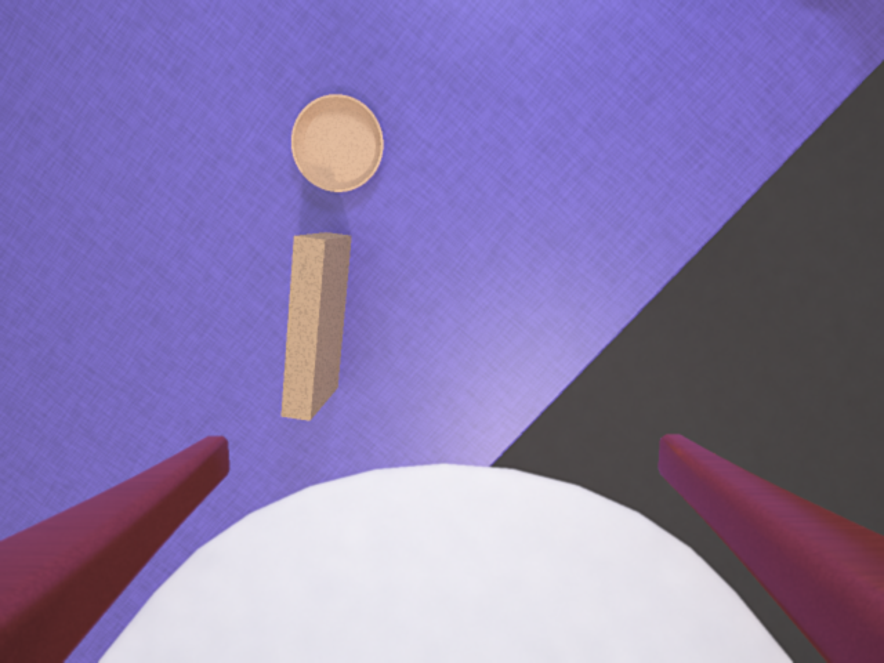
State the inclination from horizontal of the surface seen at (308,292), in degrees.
0°
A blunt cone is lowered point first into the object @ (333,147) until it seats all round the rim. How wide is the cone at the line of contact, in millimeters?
72 mm
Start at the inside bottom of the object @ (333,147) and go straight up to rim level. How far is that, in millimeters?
10 mm
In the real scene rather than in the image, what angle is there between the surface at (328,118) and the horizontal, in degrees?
1°
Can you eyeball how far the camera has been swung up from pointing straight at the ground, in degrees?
12°
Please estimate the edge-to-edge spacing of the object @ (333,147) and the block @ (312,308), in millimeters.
35 mm
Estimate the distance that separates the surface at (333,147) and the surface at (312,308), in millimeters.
148 mm
